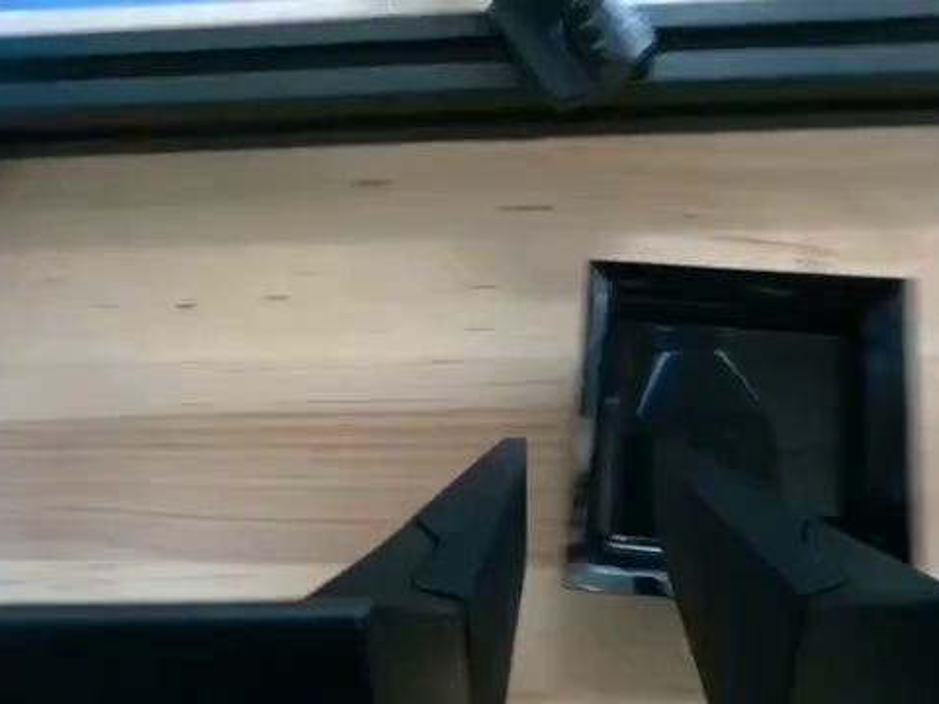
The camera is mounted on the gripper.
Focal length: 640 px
[request] fingers -> the square black mini plate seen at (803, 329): lateral, vertical, depth (centimetres)?
[reply] You'd move 4.4 cm to the right, 1.4 cm up and 2.8 cm forward.
